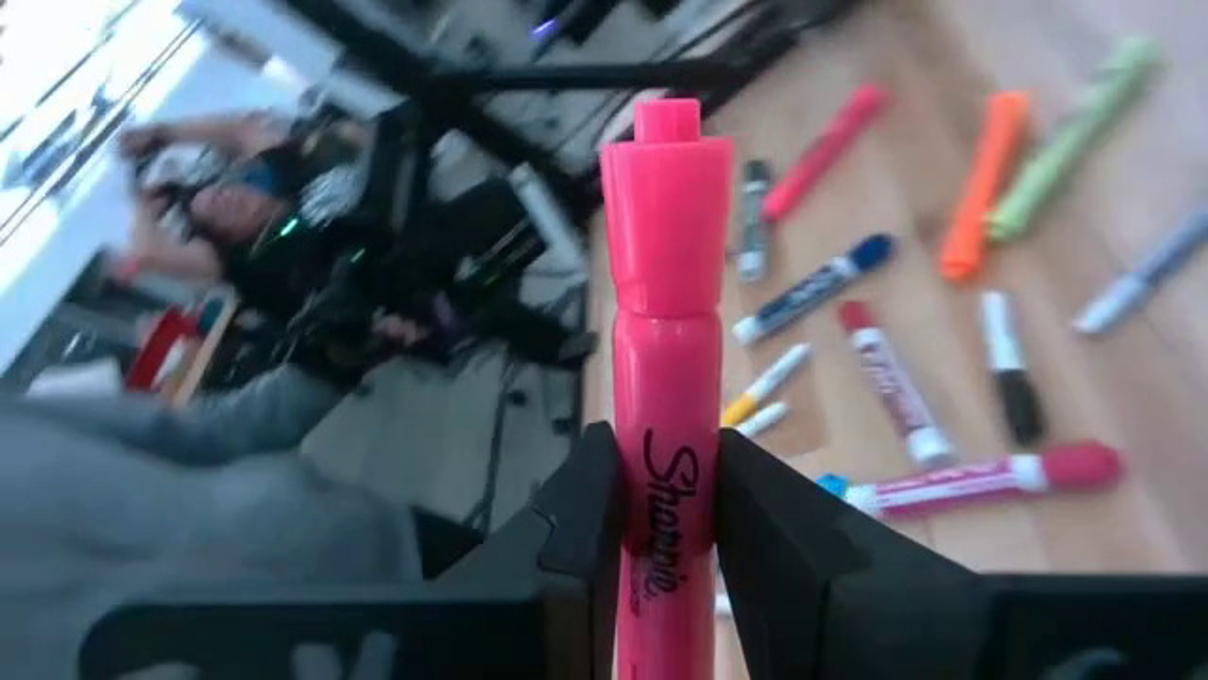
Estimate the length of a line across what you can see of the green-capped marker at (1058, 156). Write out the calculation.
Physical span ≈ 13.0 cm
Edge pixels: (994, 238), (1150, 41)
Span in pixels = sqrt((1150 - 994)^2 + (238 - 41)^2) = 251 px
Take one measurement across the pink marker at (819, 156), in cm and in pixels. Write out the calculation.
Physical span ≈ 12.4 cm
Edge pixels: (767, 218), (877, 89)
Span in pixels = sqrt((877 - 767)^2 + (218 - 89)^2) = 170 px
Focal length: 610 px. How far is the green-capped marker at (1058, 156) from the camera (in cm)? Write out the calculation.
Depth = focal length * physical span / span in pixels = 610 * 13.0 / 251 = 31.6 cm
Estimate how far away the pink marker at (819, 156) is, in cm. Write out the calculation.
Depth = focal length * physical span / span in pixels = 610 * 12.4 / 170 = 44.5 cm
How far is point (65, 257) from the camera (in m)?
3.974
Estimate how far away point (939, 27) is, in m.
0.452
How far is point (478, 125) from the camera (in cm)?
65.3
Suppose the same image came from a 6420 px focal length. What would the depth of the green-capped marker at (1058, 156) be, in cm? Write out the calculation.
Depth = focal length * physical span / span in pixels = 6420 * 13.0 / 251 = 332.5 cm
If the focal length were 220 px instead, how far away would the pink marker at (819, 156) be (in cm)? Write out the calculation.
Depth = focal length * physical span / span in pixels = 220 * 12.4 / 170 = 16.0 cm
